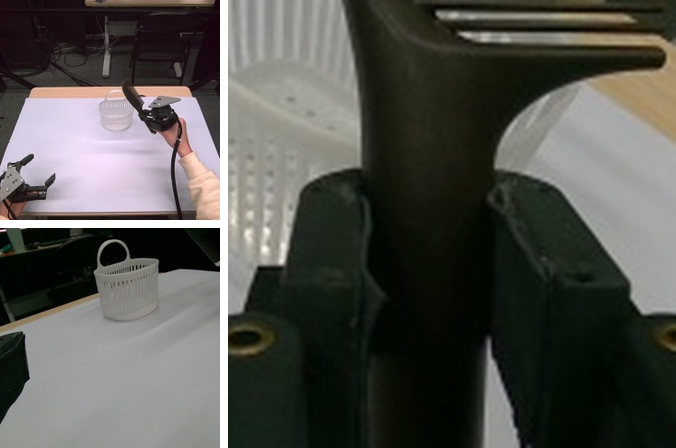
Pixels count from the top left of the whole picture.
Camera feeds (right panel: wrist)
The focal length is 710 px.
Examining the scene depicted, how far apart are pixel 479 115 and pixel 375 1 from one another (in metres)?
0.02

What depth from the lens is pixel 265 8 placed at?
0.27m

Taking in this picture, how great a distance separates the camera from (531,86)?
0.08m

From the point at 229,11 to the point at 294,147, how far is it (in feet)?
0.36

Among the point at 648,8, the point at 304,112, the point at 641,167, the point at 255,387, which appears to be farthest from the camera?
the point at 641,167

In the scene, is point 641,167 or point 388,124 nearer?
point 388,124

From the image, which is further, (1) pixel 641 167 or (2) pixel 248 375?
(1) pixel 641 167

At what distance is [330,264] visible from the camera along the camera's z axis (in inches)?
2.90

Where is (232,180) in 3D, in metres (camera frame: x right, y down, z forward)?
(-0.066, -0.013, 0.207)

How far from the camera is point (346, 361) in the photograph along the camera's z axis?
73 mm

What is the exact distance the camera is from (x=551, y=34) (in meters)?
0.08

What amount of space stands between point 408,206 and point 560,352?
0.081 feet

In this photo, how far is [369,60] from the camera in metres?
0.08

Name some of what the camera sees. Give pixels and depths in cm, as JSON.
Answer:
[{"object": "dark comb", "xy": [444, 43], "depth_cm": 7.4}]

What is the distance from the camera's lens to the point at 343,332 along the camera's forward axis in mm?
72

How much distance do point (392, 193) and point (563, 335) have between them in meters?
0.03

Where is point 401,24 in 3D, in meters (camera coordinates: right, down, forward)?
(-0.005, -0.021, 0.073)

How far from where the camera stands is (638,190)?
31.7cm
